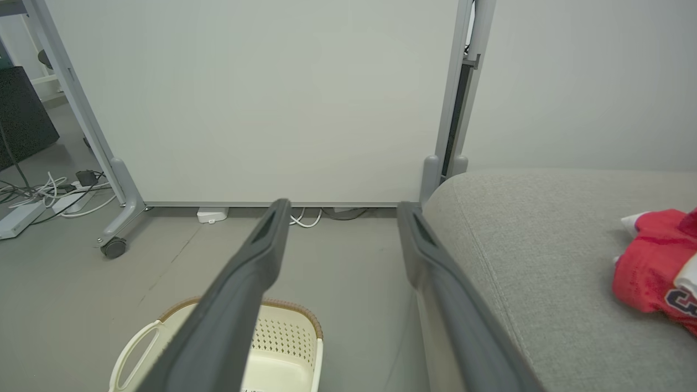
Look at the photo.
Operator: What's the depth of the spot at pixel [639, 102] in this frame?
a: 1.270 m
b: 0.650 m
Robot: b
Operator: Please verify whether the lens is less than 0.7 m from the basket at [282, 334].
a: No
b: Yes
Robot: b
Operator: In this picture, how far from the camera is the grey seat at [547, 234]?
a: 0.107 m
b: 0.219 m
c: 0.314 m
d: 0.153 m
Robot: c
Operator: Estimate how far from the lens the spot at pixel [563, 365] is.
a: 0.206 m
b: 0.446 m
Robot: a
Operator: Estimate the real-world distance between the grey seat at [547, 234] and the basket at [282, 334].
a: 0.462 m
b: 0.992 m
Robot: a
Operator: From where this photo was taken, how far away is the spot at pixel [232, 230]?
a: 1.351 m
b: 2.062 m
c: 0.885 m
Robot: c
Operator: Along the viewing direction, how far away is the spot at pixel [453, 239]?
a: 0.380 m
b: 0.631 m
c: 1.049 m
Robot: a
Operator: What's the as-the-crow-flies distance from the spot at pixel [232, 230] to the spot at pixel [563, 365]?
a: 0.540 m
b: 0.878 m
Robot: b
